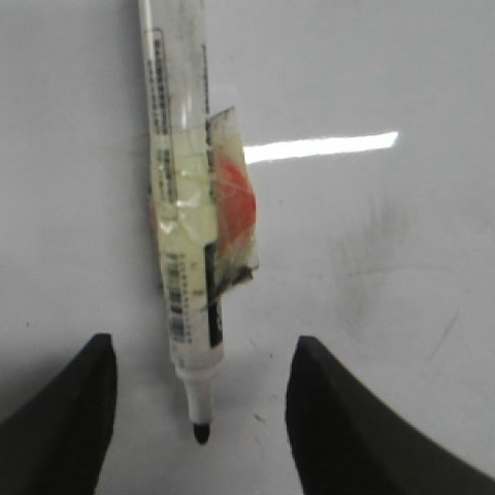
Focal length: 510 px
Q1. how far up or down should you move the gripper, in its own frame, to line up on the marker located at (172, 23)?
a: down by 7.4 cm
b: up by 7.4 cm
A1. b: up by 7.4 cm

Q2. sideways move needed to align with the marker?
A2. Left by 0.6 cm.

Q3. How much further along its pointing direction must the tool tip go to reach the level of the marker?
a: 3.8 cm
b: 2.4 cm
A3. b: 2.4 cm

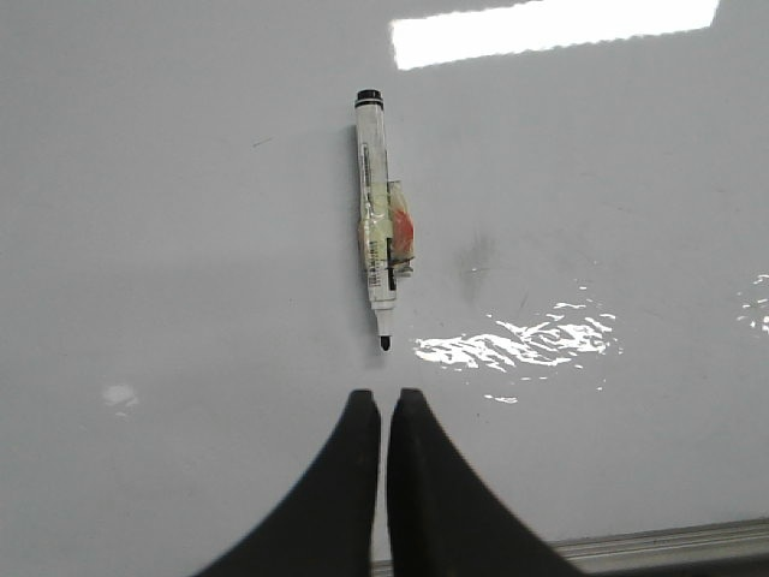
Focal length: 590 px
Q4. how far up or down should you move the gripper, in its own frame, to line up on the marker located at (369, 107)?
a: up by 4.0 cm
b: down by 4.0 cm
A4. a: up by 4.0 cm

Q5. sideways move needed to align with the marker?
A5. Left by 0.5 cm.

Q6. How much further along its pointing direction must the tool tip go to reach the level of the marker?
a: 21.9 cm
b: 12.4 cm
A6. a: 21.9 cm

